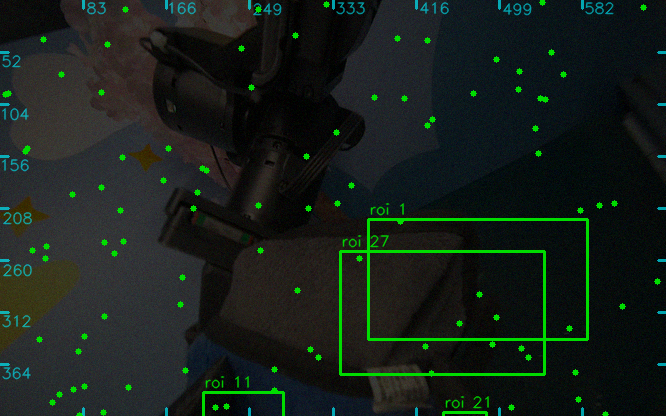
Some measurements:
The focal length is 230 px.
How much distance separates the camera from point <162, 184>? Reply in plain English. Close to 22.8 in.
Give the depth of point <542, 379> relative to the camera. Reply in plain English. Depth: 8.9 in.
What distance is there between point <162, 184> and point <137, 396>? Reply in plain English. Somewhere around 16.9 in.
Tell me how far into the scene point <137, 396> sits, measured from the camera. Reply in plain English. Roughly 17.9 in from the viewpoint.
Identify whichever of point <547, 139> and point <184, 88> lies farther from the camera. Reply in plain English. Farther: point <547, 139>
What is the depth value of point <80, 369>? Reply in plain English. Around 16.6 in.
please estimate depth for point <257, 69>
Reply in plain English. About 5.3 in from the camera.
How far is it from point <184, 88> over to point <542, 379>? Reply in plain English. roughly 15.1 in
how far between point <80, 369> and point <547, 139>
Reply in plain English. The distance is about 35.8 in.
